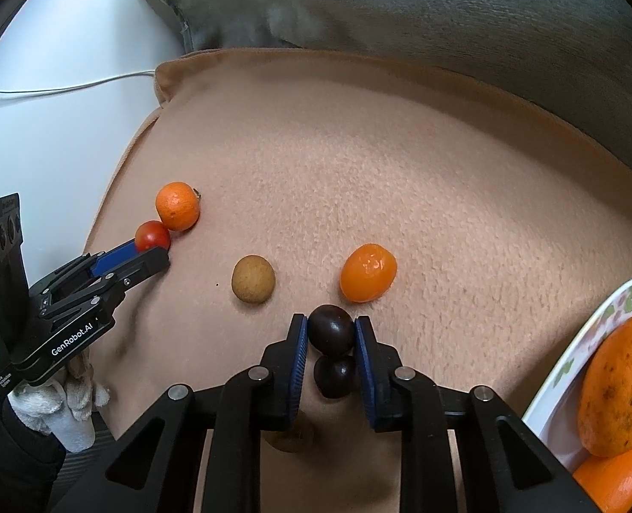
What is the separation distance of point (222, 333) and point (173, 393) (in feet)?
0.302

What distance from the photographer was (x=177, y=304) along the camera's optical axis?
0.175 metres

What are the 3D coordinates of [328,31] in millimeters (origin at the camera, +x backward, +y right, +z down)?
(-132, 6, -155)

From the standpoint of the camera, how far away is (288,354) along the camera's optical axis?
93 mm

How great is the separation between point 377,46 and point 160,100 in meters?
0.271

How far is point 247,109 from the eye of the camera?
19.0cm

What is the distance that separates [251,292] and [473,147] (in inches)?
5.83

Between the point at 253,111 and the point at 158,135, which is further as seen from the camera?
the point at 158,135

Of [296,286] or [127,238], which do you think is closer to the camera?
[296,286]

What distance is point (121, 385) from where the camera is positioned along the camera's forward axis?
0.186 metres

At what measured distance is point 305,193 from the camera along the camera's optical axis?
15.4cm

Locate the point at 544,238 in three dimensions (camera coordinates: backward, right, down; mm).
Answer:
(-99, 119, -10)

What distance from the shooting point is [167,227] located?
17.5 cm

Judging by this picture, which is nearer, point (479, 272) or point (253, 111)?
point (479, 272)

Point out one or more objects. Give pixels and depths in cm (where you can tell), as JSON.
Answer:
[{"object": "small orange kumquat", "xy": [369, 272], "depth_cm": 11.4}, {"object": "brown longan", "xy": [253, 280], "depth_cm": 13.5}, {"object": "flowered plate", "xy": [582, 342]}, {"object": "dark brown round fruit", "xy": [331, 331], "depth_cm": 11.3}]

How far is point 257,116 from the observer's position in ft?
0.601

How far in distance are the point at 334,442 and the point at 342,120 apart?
19.4 centimetres

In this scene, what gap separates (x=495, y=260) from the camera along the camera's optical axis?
0.357 feet
